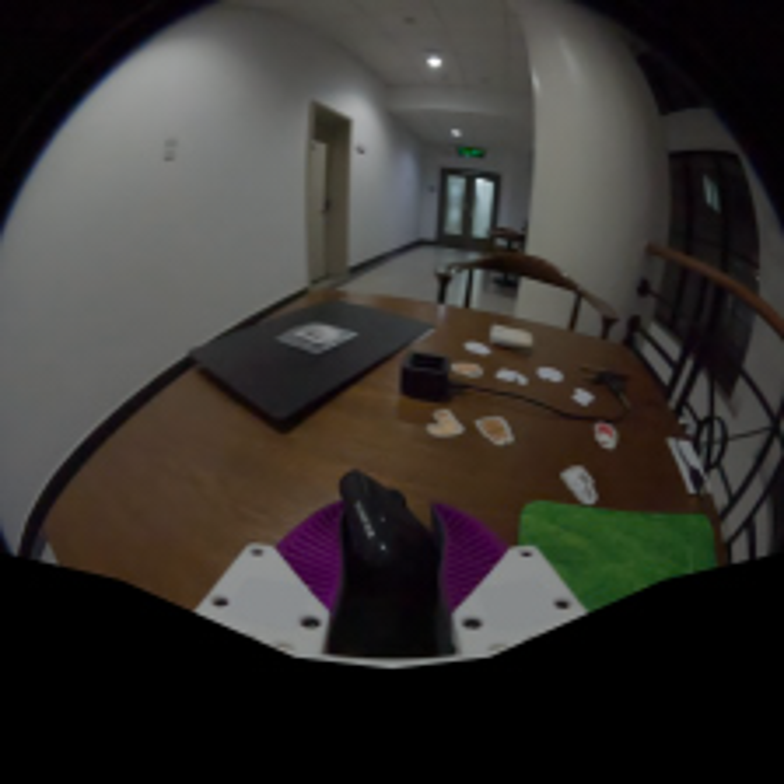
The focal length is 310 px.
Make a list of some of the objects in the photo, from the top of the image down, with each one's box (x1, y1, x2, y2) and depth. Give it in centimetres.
- wooden chair: [438, 252, 620, 340], 108.8 cm
- black laptop: [192, 301, 434, 427], 34.5 cm
- black charging dock: [402, 354, 452, 402], 31.5 cm
- paper sticker: [427, 410, 466, 438], 29.5 cm
- paper sticker: [476, 416, 514, 444], 28.8 cm
- paper sticker: [595, 424, 620, 452], 28.0 cm
- paper sticker: [560, 466, 598, 504], 22.9 cm

